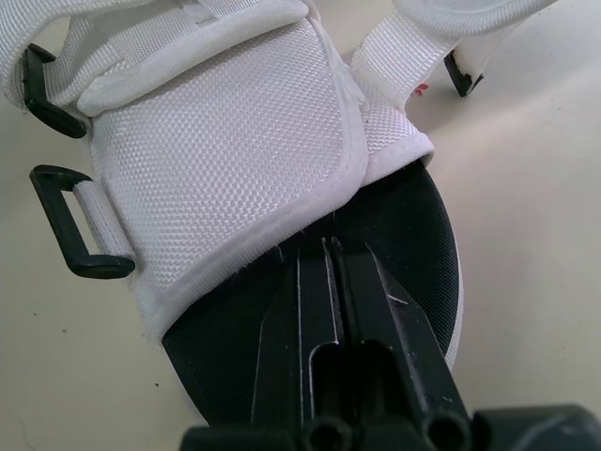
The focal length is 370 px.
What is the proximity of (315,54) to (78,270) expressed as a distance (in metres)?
0.08

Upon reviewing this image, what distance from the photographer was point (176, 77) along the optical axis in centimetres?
9.4

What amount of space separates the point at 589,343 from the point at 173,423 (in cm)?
10.6

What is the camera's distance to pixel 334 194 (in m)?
0.08

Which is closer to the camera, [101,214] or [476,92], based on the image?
[101,214]

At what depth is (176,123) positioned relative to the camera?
0.09 m

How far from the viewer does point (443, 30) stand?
0.09m

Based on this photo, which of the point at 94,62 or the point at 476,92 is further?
the point at 476,92

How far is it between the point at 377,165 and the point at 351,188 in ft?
0.04

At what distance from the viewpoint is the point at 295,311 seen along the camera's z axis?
6.8cm

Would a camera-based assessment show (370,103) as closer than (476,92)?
Yes

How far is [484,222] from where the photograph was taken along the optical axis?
10.9 cm

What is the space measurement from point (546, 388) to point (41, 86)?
5.69 inches

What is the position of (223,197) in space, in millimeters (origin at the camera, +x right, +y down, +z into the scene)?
(-17, -6, 81)

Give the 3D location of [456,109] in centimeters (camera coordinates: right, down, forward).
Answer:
(5.8, -4.3, 13.4)

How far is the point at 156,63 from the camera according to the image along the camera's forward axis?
91mm

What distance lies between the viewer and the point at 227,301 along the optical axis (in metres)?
0.09

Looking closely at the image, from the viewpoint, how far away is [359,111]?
91 millimetres

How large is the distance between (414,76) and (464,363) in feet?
0.24

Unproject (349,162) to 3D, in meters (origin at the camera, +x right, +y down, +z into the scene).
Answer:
(0.011, -0.014, 0.083)
